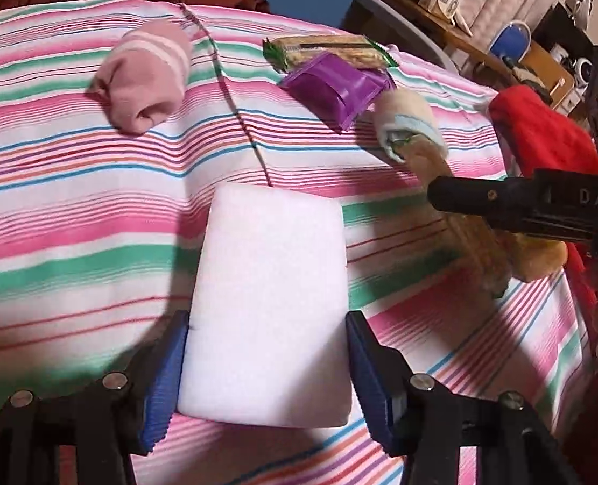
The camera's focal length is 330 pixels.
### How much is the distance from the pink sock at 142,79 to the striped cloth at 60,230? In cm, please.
9.1cm.

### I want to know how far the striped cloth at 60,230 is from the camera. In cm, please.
11.4cm.

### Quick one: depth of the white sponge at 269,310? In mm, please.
110mm.

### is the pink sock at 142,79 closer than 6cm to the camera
No.

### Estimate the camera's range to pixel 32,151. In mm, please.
126mm.

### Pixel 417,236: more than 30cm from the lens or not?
No.

